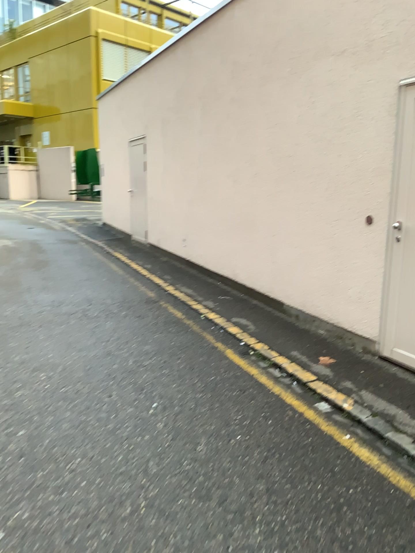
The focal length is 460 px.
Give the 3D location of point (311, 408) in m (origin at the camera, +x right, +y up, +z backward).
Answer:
(0.69, -0.91, -3.03)

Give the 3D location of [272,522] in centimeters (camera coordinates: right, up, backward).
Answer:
(29, -110, -200)

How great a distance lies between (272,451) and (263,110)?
361cm

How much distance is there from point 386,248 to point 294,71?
2.05 meters

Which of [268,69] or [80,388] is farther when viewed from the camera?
[268,69]

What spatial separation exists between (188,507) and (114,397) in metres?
1.13

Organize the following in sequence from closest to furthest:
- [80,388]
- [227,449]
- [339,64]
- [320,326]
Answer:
1. [227,449]
2. [80,388]
3. [339,64]
4. [320,326]

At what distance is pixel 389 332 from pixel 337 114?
6.13 feet

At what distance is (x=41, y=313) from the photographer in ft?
15.0

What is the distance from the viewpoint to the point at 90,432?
8.54ft

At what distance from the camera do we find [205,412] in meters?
2.91

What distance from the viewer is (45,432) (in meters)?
2.58

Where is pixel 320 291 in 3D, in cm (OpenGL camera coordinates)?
(106, -20, -428)

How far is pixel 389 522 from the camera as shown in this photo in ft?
6.68

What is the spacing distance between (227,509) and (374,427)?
120 cm

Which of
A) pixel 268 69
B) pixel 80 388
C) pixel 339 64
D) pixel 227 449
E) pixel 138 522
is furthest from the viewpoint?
pixel 268 69

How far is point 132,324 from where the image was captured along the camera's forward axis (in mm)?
4492

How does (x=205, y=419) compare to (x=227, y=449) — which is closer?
(x=227, y=449)

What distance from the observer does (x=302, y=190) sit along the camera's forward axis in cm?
442

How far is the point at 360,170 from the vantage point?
12.1 feet

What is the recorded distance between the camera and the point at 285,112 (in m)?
4.57

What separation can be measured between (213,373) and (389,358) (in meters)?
1.38

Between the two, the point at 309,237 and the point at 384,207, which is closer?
the point at 384,207
